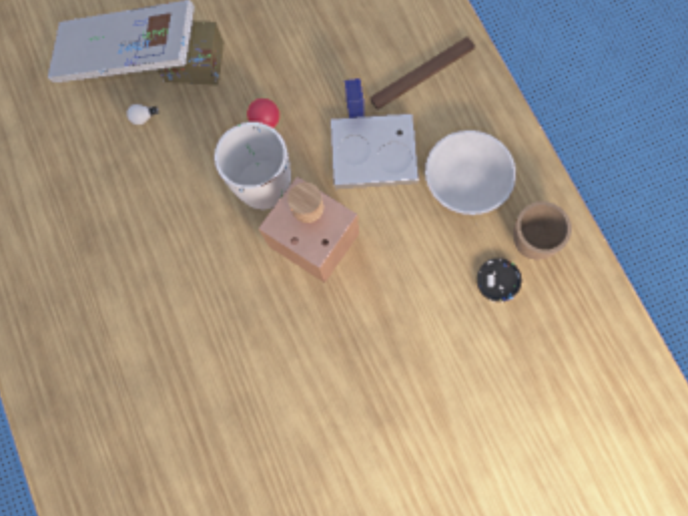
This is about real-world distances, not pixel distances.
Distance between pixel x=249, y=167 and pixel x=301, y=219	14.7 centimetres
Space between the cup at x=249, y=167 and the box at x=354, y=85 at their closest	10.4 centimetres
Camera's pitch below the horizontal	74 deg
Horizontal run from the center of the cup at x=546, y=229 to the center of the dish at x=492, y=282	7.0 centimetres
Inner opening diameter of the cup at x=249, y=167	7.8 centimetres
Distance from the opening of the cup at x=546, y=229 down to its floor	5.2 centimetres
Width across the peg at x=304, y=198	3.8 centimetres
